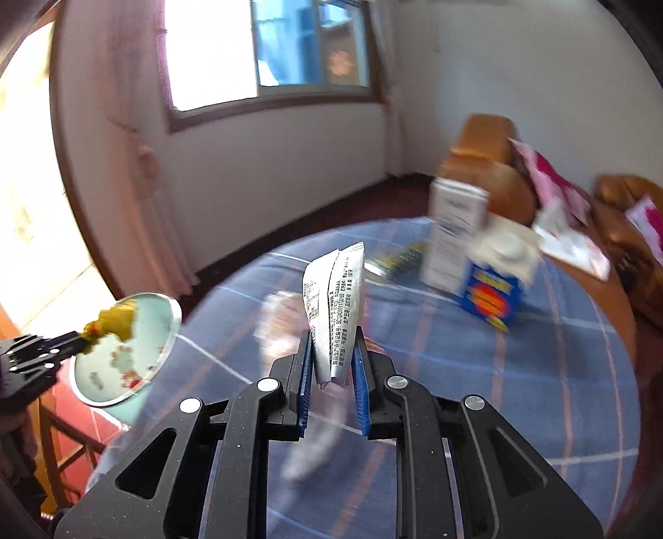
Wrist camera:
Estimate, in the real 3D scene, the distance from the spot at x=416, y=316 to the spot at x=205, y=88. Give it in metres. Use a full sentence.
Measured in 3D, the distance from the spot at x=416, y=316 to the spot at x=205, y=88 is 1.42 metres.
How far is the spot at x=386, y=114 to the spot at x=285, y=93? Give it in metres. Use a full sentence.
The direct distance between the spot at x=386, y=114 and the spot at x=285, y=93 works out to 1.12 metres.
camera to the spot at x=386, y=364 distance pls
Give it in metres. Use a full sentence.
The spot at x=386, y=364 lies at roughly 0.09 metres from the camera.
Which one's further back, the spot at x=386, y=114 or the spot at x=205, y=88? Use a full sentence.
Out of the spot at x=386, y=114 and the spot at x=205, y=88, the one further from the camera is the spot at x=386, y=114.
